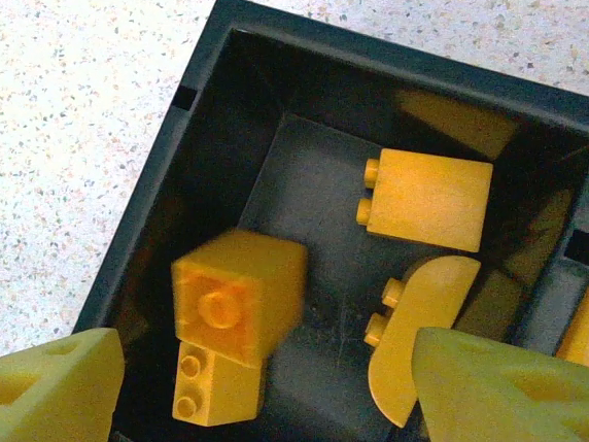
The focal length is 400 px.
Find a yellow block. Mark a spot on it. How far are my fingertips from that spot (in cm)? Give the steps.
Where the fingertips would meet: at (267, 348), depth ≈ 9.3 cm
Yellow block: at (429, 200), depth ≈ 14.1 cm
Forward = object depth - fingertip depth = 14.1 - 9.3 = 4.8 cm
Right of the fingertips ≈ 5.8 cm
Down from the fingertips ≈ -3.4 cm
Distance = √(forward² + right² + down²) = √(4.8² + 5.8² + (-3.4)²) = 8.3 cm
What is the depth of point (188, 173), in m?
0.134
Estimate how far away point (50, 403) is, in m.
0.064
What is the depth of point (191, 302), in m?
0.145
